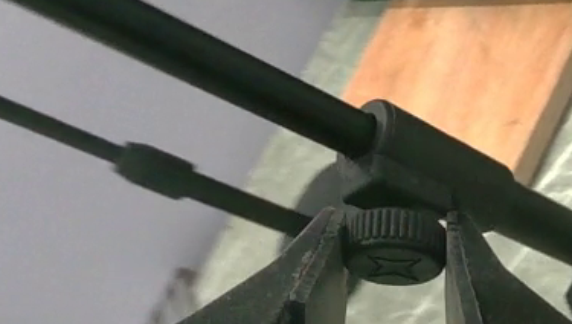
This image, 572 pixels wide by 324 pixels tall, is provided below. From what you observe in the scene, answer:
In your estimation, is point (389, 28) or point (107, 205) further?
point (107, 205)

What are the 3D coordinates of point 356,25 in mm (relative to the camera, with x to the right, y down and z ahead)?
(62, -118, 572)

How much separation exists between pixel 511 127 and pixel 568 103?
3.1 centimetres

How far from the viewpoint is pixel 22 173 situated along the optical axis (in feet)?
2.087

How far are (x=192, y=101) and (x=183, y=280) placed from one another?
17.6 cm

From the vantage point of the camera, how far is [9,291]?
0.664 meters

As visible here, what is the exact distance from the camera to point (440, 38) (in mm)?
415

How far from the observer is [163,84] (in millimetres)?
642

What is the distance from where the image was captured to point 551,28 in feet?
1.050

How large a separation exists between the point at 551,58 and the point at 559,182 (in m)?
0.064

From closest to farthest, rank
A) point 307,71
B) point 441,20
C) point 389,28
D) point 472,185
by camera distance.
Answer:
point 472,185 < point 441,20 < point 389,28 < point 307,71

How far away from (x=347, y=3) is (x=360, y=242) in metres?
0.509

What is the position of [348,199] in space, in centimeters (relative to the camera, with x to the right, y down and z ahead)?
(1.4, 0.8, 14.3)

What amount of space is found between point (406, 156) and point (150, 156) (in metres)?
0.283

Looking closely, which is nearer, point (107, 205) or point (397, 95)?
point (397, 95)

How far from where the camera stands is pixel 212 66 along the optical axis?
125mm

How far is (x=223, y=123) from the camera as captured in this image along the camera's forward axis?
0.665 m

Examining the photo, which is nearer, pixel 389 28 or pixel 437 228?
pixel 437 228

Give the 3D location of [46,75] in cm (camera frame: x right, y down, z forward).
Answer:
(-20.0, -7.4, 61.6)

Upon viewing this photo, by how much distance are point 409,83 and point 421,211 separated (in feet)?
0.997

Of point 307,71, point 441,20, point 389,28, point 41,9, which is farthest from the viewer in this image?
point 307,71

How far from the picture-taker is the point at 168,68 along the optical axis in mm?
124

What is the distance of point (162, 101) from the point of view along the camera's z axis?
64.6cm
